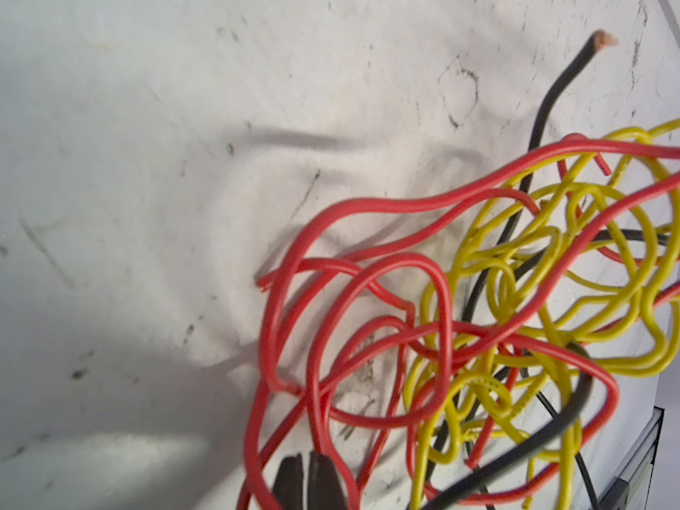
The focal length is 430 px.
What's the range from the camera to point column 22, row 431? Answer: ~6.6 centimeters.
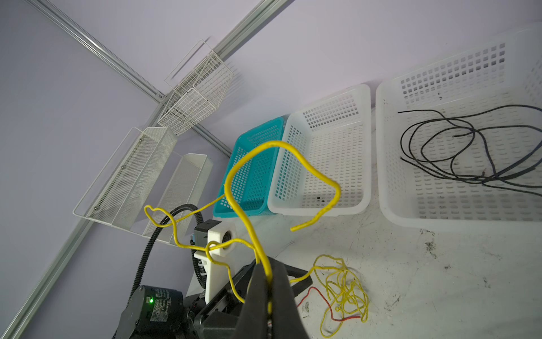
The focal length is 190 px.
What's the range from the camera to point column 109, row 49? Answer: ~67.8 centimeters.
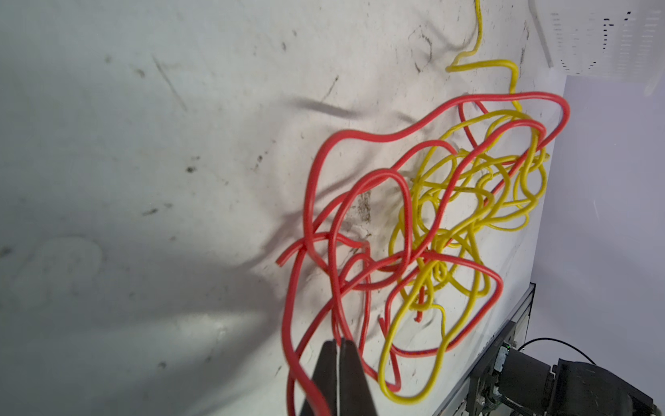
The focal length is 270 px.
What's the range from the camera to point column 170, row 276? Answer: ~7.5 centimeters.
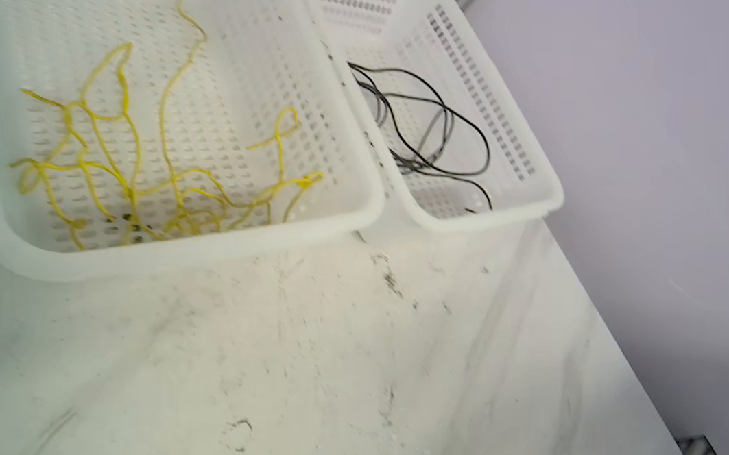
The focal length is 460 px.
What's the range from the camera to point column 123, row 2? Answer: ~42.9 centimeters.
